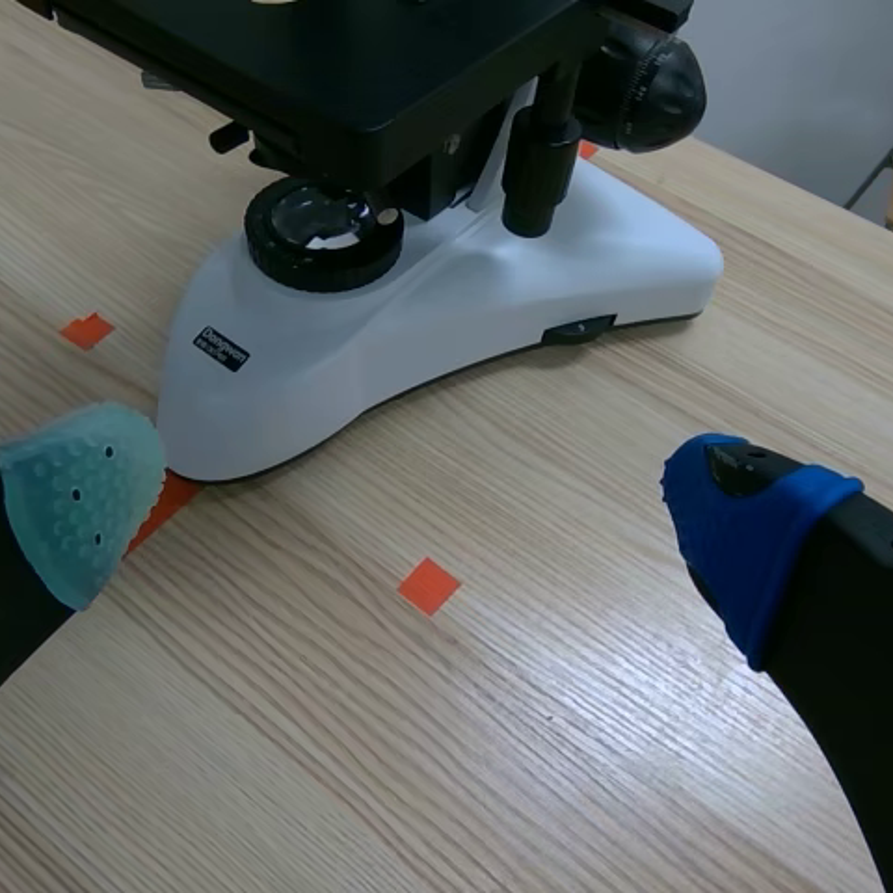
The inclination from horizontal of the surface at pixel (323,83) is 2 deg.
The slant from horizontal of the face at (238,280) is 29 deg.
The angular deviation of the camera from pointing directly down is 34 deg.
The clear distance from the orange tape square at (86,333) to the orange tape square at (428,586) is 19.5 cm.
